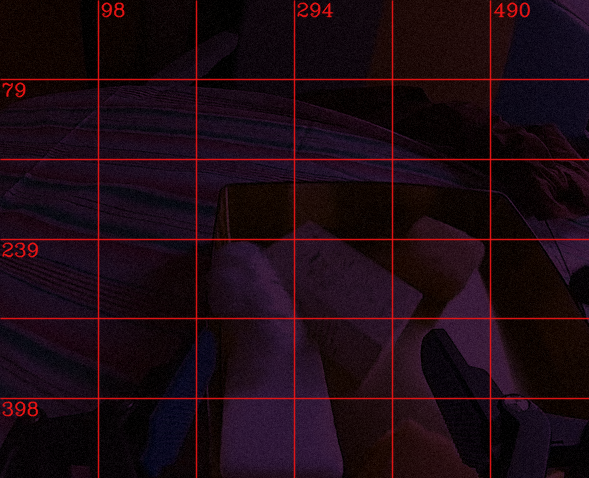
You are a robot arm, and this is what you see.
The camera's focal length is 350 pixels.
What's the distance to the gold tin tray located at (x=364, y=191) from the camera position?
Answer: 291 mm
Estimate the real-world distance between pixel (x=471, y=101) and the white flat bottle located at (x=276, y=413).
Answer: 958 mm
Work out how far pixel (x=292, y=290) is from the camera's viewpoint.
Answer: 207 mm
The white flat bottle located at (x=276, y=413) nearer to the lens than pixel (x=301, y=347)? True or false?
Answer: True
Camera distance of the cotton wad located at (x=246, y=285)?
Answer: 195 mm
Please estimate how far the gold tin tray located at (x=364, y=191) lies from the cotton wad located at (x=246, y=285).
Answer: 146 mm
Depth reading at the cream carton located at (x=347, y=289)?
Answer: 204 mm
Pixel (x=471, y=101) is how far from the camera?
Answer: 819 mm
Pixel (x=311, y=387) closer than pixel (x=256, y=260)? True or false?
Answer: True
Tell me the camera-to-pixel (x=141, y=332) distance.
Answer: 226 mm
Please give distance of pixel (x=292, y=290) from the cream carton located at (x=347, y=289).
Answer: 33 mm
